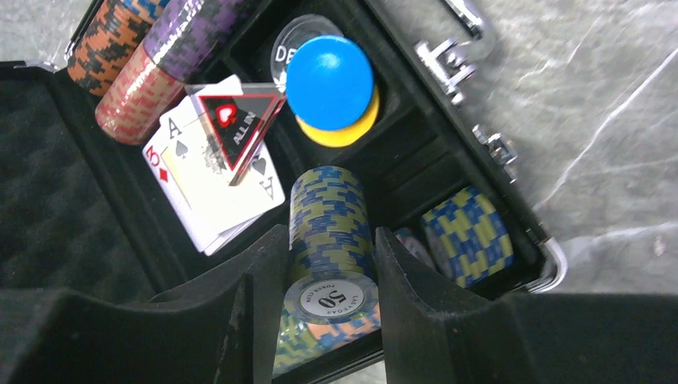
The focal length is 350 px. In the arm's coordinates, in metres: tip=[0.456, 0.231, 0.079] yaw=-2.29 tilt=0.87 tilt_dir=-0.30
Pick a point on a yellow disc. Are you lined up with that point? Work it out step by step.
Yellow disc: pixel (335, 139)
Going straight down, the gripper lands at: (331, 233)
Gap right in the image ~ -0.023 m
Gap up in the image ~ 0.043 m
Image right, in the arm's axes = (cos(yaw), sin(yaw)) = (cos(-2.29), sin(-2.29)) = (-0.659, -0.752)
Image up, in the arm's axes = (-sin(yaw), cos(yaw)) = (0.752, -0.659)
Move = gap right * image right + gap up * image up = -0.023 * (-0.659, -0.752) + 0.043 * (0.752, -0.659) = (0.047, -0.011) m
Goal = tip + move = (0.456, 0.231) + (0.047, -0.011) = (0.503, 0.220) m
Distance to move = sqrt(0.047**2 + (-0.011)**2) = 0.048 m
Lined up (within 0.02 m)? 0.048 >= 0.02, so no
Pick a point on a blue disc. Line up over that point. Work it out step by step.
Blue disc: pixel (330, 78)
Going straight down, the gripper lands at: (331, 233)
Gap right in the image ~ -0.021 m
Gap up in the image ~ 0.075 m
Image right, in the arm's axes = (cos(yaw), sin(yaw)) = (cos(-2.29), sin(-2.29)) = (-0.659, -0.752)
Image up, in the arm's axes = (-sin(yaw), cos(yaw)) = (0.752, -0.659)
Move = gap right * image right + gap up * image up = -0.021 * (-0.659, -0.752) + 0.075 * (0.752, -0.659) = (0.070, -0.034) m
Goal = tip + move = (0.456, 0.231) + (0.070, -0.034) = (0.526, 0.197) m
Distance to move = sqrt(0.070**2 + (-0.034)**2) = 0.078 m
Lined up before moving (within 0.02 m)? 0.078 >= 0.02, so no
